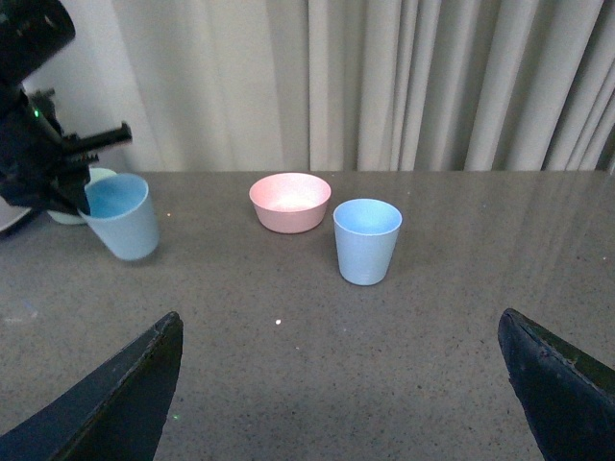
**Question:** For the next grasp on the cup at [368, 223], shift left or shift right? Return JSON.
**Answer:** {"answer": "right"}

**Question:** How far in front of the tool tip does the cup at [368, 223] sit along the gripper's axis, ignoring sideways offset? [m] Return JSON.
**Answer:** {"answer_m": 0.345}

